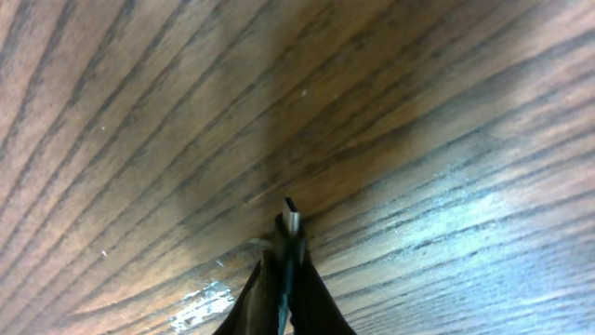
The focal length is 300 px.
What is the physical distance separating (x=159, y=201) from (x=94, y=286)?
0.185 feet

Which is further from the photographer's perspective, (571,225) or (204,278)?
(204,278)

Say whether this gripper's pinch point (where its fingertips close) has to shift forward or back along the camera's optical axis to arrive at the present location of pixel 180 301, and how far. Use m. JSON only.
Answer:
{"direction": "forward", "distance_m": 0.019}

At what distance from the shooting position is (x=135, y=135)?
0.282 feet

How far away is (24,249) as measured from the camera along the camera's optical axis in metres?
0.115

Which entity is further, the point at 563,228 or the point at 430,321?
the point at 430,321

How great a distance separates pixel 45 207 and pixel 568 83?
0.505ft

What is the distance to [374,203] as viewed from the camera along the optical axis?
0.273ft

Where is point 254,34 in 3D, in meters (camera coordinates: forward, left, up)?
(0.070, 0.009, 0.030)

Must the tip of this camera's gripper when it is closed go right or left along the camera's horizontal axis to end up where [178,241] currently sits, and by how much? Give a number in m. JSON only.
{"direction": "left", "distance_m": 0.039}

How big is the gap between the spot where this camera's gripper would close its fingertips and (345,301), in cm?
2.0

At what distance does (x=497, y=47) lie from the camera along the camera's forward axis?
6.3 centimetres

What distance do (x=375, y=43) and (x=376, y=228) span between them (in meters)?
0.049

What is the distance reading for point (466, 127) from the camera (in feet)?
0.233

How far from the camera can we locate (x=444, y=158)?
75mm

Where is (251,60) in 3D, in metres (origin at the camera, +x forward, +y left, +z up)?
(0.072, 0.010, 0.025)

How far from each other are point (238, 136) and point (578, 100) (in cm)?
7.9

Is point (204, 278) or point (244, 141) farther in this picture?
point (204, 278)

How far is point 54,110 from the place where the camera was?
0.087 metres

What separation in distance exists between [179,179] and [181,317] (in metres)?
0.063

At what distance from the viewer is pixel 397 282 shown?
93 mm

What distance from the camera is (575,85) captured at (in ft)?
0.210

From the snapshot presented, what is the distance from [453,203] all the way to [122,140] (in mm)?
94

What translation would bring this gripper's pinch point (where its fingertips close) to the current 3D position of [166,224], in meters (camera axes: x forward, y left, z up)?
(0.003, 0.042, 0.016)

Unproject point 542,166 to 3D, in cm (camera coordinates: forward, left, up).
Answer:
(7.2, -6.0, 0.0)
